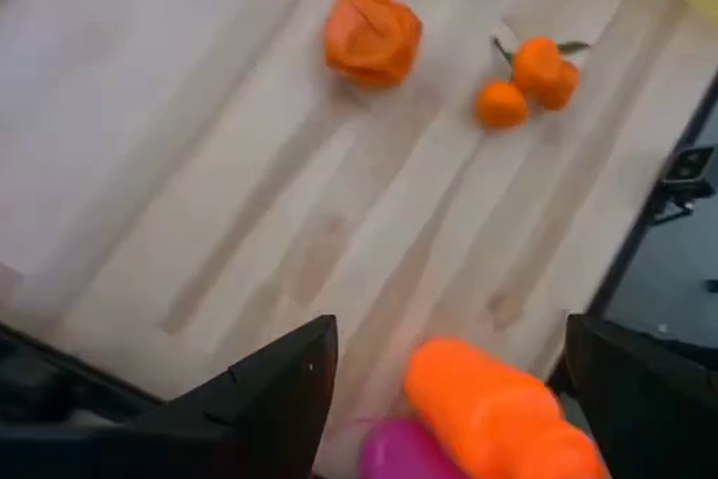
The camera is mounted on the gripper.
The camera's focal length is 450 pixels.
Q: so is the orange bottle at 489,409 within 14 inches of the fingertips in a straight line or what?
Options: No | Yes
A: Yes
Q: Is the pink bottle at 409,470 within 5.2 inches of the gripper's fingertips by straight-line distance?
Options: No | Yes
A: No
